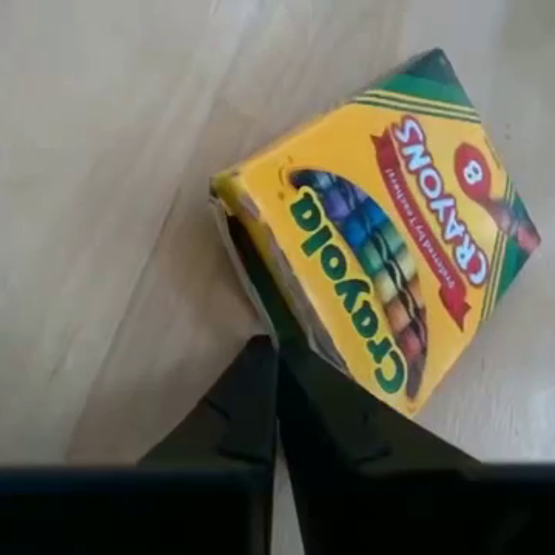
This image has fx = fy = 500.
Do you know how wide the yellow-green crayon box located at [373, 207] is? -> 63 millimetres.
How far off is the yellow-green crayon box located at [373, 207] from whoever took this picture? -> 109 millimetres.
